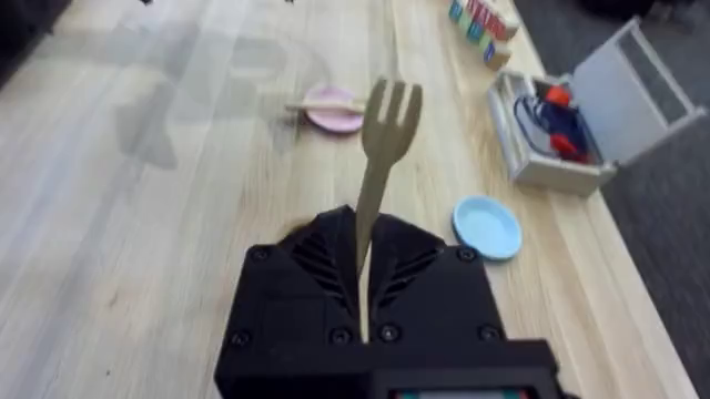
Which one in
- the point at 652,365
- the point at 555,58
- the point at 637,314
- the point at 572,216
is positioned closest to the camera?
the point at 652,365

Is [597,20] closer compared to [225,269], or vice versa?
[225,269]

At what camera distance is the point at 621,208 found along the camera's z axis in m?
1.817

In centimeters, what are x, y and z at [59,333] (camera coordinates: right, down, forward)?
(-21.1, 9.8, 28.4)

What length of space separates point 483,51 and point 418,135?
26.4 cm

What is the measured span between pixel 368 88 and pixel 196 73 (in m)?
0.215

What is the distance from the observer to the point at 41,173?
1.161ft

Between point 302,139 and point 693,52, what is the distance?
3666 mm

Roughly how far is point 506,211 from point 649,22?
11.746ft

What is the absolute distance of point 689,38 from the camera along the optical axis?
10.180ft

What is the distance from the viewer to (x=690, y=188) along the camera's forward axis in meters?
2.047

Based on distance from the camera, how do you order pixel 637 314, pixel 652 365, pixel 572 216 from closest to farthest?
pixel 652 365, pixel 637 314, pixel 572 216

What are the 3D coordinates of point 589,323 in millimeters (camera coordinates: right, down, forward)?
(230, 130, 406)

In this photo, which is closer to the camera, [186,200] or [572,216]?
[186,200]

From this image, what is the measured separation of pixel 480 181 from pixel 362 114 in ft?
0.539

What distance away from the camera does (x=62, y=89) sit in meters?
0.414

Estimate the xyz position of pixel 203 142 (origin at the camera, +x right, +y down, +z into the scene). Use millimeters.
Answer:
(-162, -53, 420)

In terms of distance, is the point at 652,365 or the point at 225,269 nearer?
the point at 225,269

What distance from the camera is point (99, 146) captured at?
385 mm

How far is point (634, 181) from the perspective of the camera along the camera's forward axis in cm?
196.7

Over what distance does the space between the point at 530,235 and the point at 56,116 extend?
507mm

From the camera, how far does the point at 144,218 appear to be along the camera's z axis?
353 millimetres

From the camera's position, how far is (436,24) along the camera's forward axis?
69.7 centimetres
